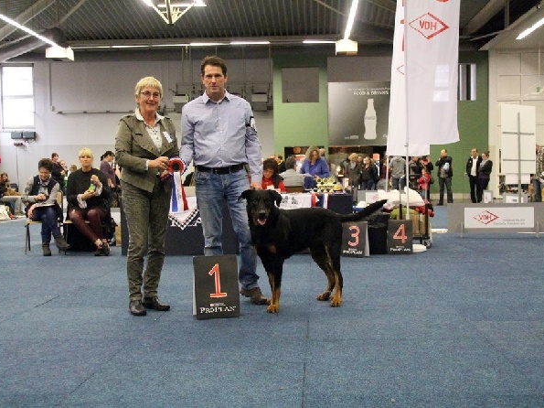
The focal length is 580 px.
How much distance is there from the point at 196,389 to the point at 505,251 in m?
5.07

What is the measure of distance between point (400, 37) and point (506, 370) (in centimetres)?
527

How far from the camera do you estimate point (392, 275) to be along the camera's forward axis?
4958mm

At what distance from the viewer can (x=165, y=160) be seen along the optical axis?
134 inches

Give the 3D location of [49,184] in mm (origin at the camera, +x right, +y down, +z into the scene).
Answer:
(-2740, -243, 7204)

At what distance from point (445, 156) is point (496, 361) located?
13862 mm

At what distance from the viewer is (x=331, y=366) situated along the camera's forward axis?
8.22 feet

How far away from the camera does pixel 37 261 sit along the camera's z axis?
6.37 metres

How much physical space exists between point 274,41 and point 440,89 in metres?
11.8

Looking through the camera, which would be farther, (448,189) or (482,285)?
(448,189)

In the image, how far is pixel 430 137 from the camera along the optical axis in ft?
20.6

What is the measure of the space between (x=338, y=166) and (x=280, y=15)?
4.31 m

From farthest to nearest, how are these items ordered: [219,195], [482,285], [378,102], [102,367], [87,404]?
[378,102]
[482,285]
[219,195]
[102,367]
[87,404]

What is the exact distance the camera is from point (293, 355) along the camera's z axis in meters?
2.68

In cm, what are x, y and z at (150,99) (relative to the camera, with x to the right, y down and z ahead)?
(-74, -64, 356)

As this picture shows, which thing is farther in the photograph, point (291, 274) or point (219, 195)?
point (291, 274)

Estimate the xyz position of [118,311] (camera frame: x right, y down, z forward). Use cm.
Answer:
(-98, 69, 373)

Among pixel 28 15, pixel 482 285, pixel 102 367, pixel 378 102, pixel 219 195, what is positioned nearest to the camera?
pixel 102 367

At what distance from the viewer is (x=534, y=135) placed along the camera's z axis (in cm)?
848

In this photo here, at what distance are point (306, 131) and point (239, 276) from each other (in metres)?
14.6

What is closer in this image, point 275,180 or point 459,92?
point 275,180

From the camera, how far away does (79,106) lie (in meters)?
19.6

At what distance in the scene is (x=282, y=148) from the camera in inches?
725
